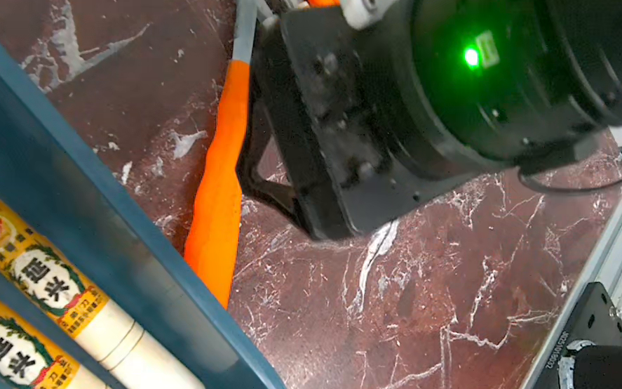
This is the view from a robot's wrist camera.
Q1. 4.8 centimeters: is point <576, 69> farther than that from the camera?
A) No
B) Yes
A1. B

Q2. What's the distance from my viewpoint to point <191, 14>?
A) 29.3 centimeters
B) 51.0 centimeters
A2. A

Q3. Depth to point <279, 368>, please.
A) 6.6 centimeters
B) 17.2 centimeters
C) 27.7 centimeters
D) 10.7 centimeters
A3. C

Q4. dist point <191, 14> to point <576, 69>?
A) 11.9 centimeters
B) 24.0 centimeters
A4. B

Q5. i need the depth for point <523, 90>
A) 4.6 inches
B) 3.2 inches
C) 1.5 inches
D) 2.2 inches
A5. A

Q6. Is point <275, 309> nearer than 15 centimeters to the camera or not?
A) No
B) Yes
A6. A

